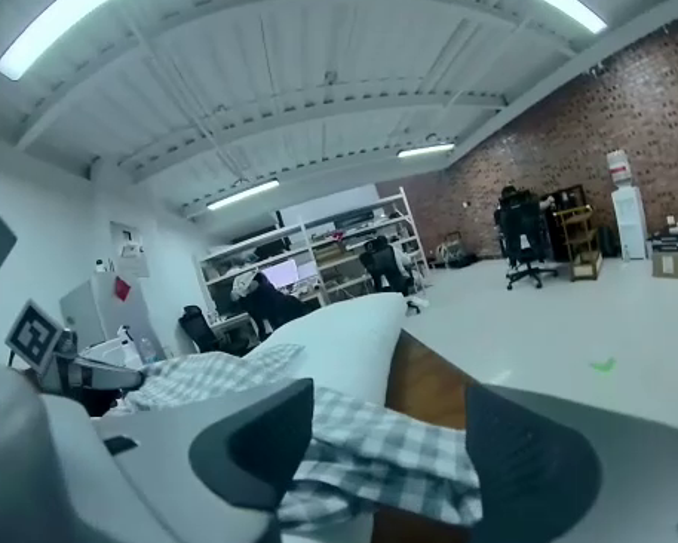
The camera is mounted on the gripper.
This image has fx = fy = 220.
Input: Find the distance between the point at (518, 312) and the camera. [metres]
Output: 1.63 meters.
Input: Camera-wise, the point at (396, 112) or the point at (232, 331), which is closer?
Output: The point at (396, 112).
Input: I need the actual distance from the point at (232, 331) to the point at (396, 112), not the on-screen one. [metres]
Output: 4.21 meters.
Input: how much farther is the point at (509, 147) compared to the point at (336, 92)
[metres]
Output: 0.58 meters.
